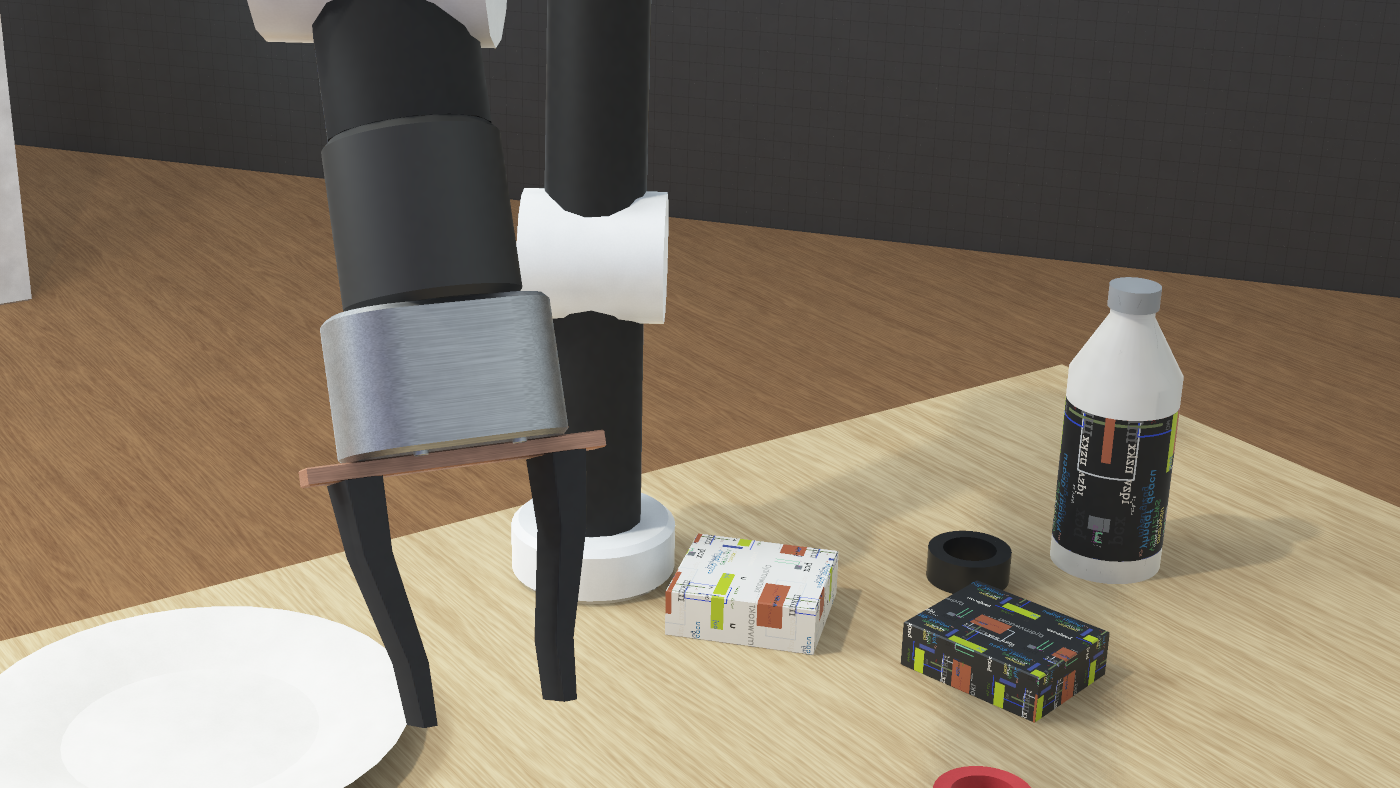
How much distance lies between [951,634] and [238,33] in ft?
11.63

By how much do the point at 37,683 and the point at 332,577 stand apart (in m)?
0.20

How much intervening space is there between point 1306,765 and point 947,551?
263 mm

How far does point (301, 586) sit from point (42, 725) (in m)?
0.20

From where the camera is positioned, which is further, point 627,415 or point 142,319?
point 142,319

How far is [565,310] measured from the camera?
105.9 cm

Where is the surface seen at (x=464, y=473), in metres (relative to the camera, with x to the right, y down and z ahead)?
(-0.348, 0.118, 2.837)

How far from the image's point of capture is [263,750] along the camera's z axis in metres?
0.95

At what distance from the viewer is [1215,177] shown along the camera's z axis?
3.73 meters

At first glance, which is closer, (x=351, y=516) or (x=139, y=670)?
(x=351, y=516)

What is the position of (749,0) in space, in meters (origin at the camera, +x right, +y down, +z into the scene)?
(0.100, -0.796, 3.880)

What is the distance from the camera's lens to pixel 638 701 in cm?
100.9

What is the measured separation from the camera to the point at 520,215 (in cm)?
104.5

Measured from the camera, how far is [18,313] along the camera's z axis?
3.44 metres

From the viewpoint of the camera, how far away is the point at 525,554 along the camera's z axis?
1.11 metres

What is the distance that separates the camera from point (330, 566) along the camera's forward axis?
1.14 meters

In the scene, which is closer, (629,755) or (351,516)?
(351,516)

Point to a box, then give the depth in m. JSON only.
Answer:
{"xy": [1005, 650], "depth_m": 1.014}
